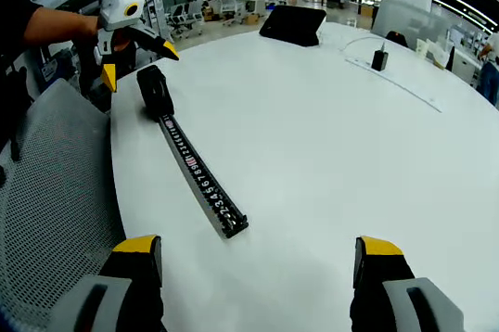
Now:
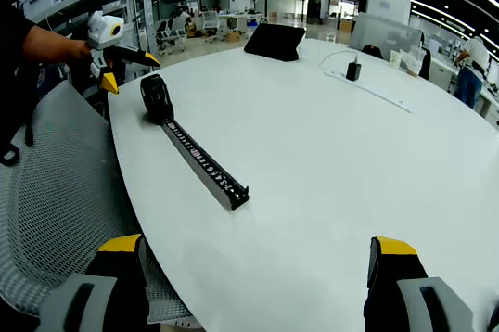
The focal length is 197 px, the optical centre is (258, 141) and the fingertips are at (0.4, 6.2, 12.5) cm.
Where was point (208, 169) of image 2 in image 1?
[203, 184]
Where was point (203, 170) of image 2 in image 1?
[197, 185]
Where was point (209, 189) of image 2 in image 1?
[202, 208]
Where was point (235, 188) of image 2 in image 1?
[232, 213]
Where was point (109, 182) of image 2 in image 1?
[103, 194]
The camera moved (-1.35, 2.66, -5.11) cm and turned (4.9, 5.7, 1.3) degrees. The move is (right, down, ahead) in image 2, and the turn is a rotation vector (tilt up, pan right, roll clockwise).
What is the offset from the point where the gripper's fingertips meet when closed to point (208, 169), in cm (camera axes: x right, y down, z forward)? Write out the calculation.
In image 1: (203, 184)
Lens distortion: small
Corrected for the turn = (203, 184) rotated by (-4.9, -5.7, -1.3) degrees = (181, 205)
Parallax in y = 205 − 169 = 36 px
Pixels from centre = 205 − 141 = 64 px
Depth = (focal length × move down − pixels from centre × move ahead) ÷ parallax = (197 × 2.66 − 64 × (-5.11)) ÷ 36 = (524.02 − (-327.04)) ÷ 36 = 851.06 ÷ 36 = 23.6 cm
Right of the camera ≈ -6.2 cm
Down from the camera ≈ 3.5 cm
Offset = (right, down, depth) − fingertips = (-6.2, 3.5, 23.6) − (0.4, 6.2, 12.5) = (-6.6, -2.7, 11.1) cm
If I closed now, would that point be between the fingertips? no
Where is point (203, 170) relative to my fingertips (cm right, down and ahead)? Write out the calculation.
In image 1: (197, 185)
Lens distortion: small
Corrected for the turn = (197, 185) rotated by (-4.9, -5.7, -1.3) degrees = (174, 207)
Parallax in y = 207 − 170 = 37 px
Pixels from centre = 207 − 141 = 66 px
Depth = (focal length × move down − pixels from centre × move ahead) ÷ parallax = (197 × 2.66 − 66 × (-5.11)) ÷ 37 = (524.02 − (-337.26)) ÷ 37 = 861.28 ÷ 37 = 23.3 cm
Right of the camera ≈ -6.7 cm
Down from the camera ≈ 3.6 cm
Offset = (right, down, depth) − fingertips = (-6.7, 3.6, 23.3) − (0.4, 6.2, 12.5) = (-7.1, -2.6, 10.8) cm
If I closed now, would that point be between the fingertips? no
